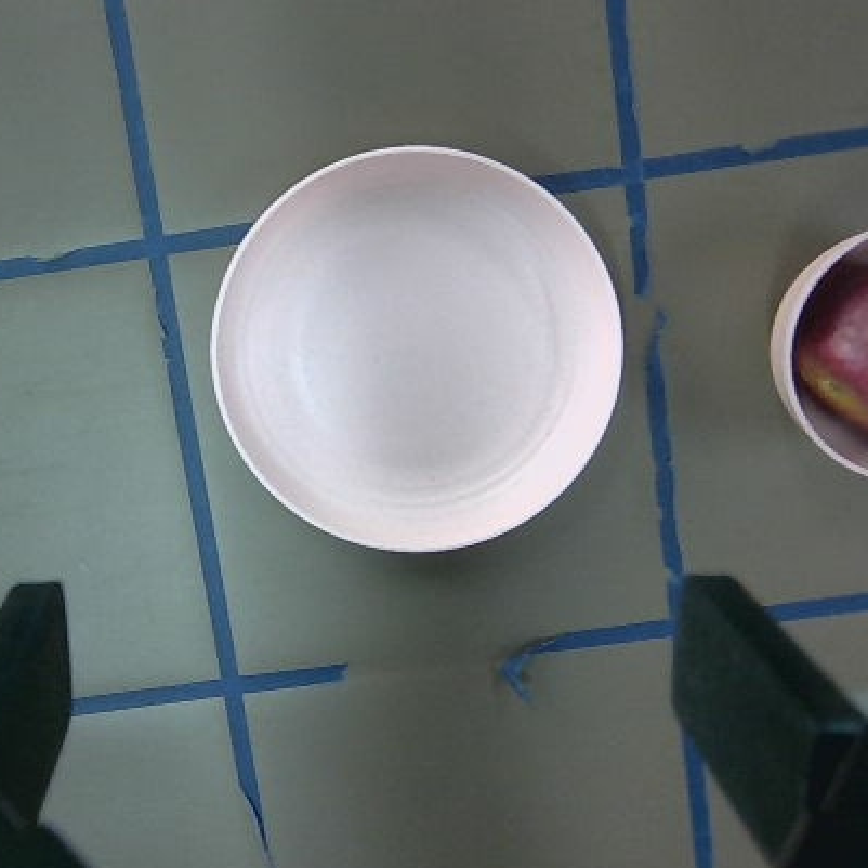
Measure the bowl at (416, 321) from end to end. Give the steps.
Real span ≈ 19.6 cm
Edge pixels: (211, 348), (620, 348)
Span in the image = 620 - 211 = 409 px
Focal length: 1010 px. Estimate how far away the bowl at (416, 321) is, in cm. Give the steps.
Distance from the camera = focal length · real span / span in the image = 1010 · 19.6 / 409 = 48.4 cm
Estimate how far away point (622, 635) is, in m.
0.533
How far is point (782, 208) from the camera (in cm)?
50.0
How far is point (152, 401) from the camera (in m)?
0.522
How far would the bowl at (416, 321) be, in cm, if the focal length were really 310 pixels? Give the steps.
Distance from the camera = focal length · real span / span in the image = 310 · 19.6 / 409 = 14.9 cm
